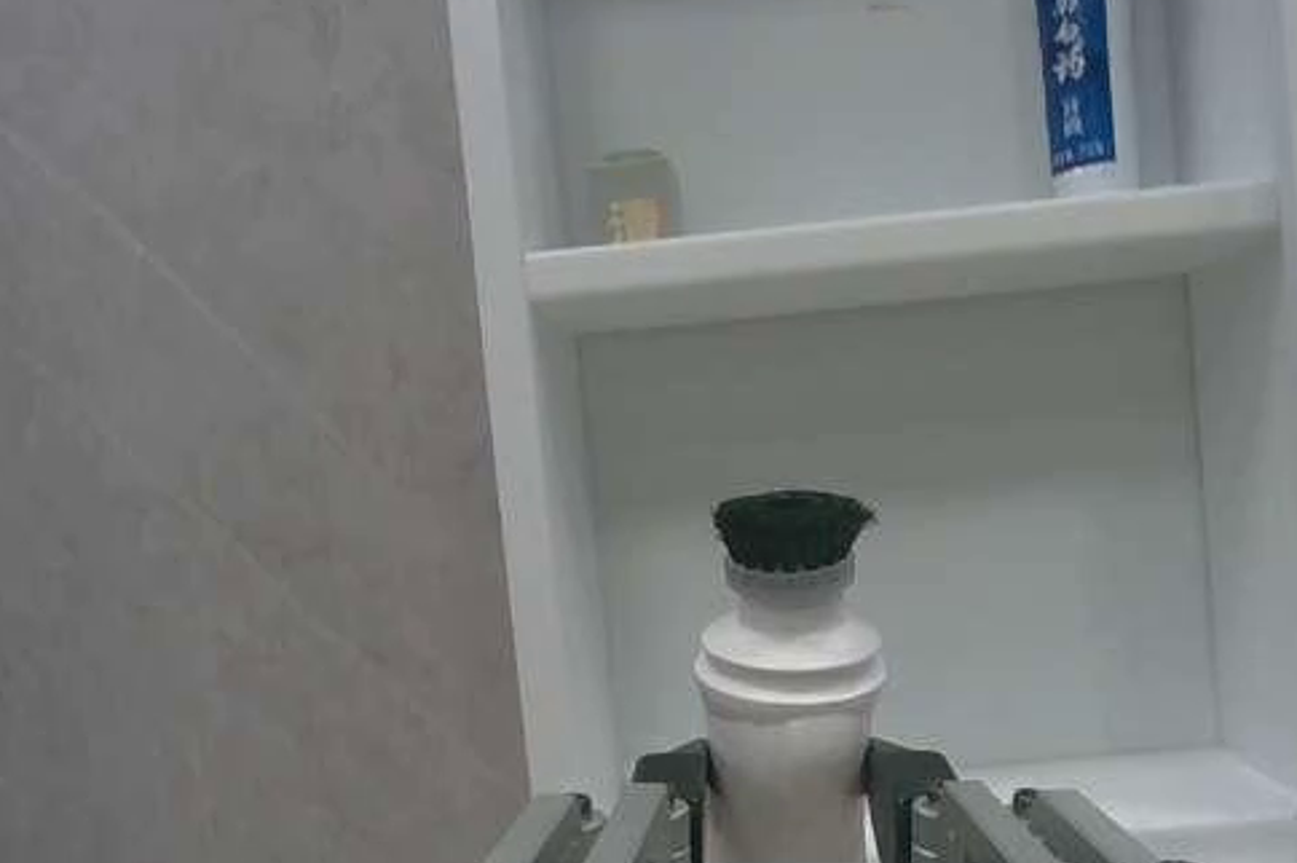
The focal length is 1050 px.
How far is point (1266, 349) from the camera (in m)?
0.38
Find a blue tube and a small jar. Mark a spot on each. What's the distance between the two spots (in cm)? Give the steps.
Blue tube: pixel (1075, 25), depth: about 40.9 cm
Small jar: pixel (633, 196), depth: about 39.6 cm
Gap across the image: about 18.7 cm
Depth gap = 40.9 - 39.6 = 1.3 cm
Total distance = sqrt(gap across the image^2 + depth gap^2) = sqrt(18.7^2 + 1.3^2) = 18.7 cm
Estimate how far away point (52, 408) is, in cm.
47.6
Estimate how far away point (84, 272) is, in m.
0.47
